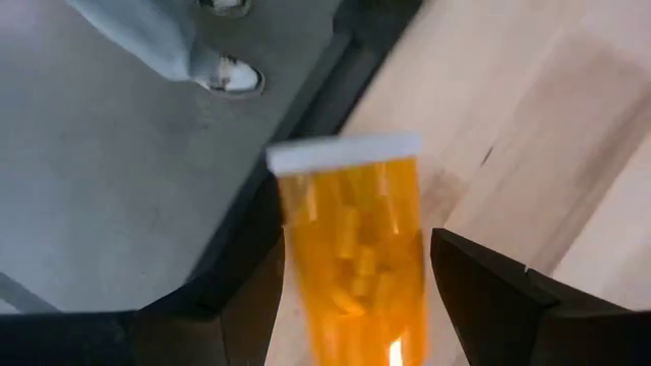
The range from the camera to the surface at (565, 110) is 5 in.
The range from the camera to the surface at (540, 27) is 5 in.
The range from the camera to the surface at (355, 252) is 4 in.
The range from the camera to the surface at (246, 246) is 4 in.
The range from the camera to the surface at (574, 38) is 5 in.
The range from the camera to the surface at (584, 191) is 5 in.
